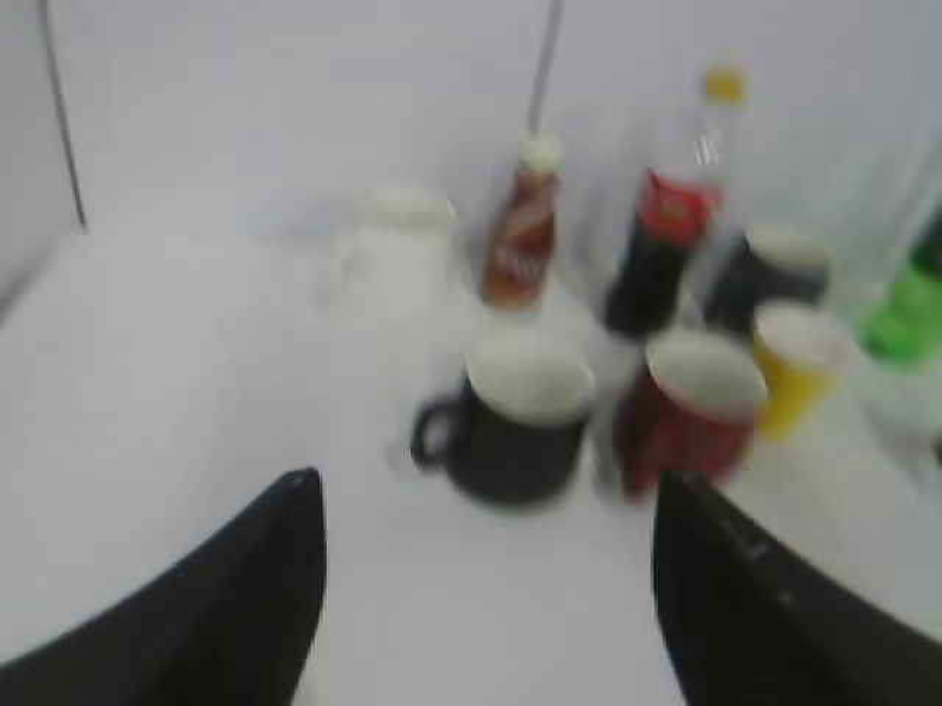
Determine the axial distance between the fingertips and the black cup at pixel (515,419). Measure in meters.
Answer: about 0.260 m
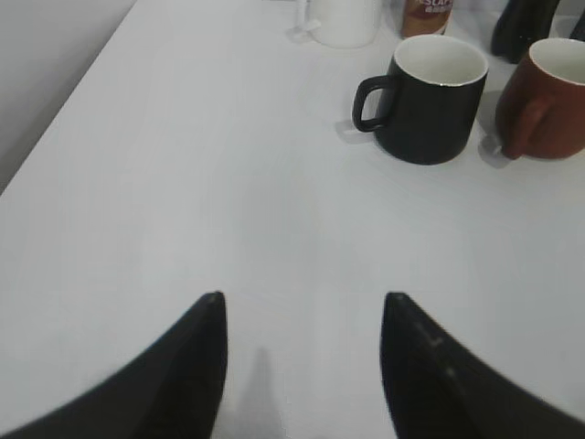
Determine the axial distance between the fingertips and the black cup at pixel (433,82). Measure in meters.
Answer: about 0.267 m
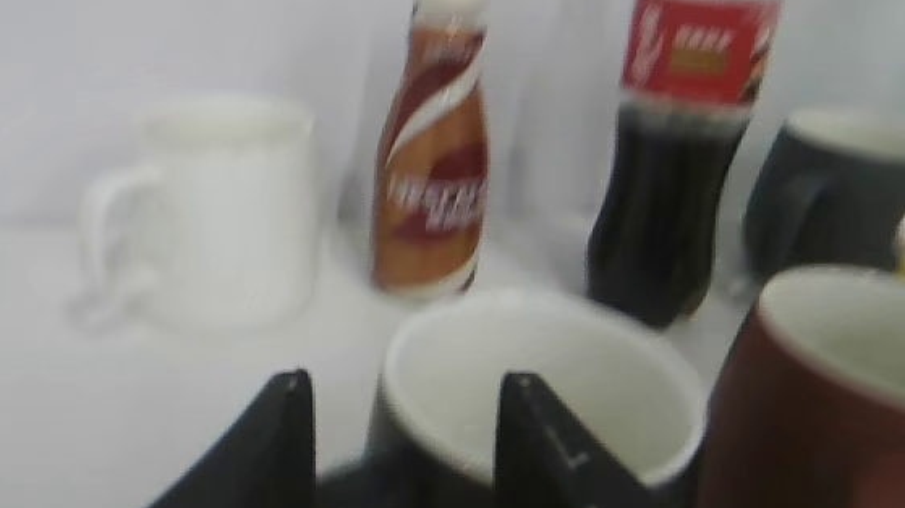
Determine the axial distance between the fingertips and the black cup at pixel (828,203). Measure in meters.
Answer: about 0.274 m
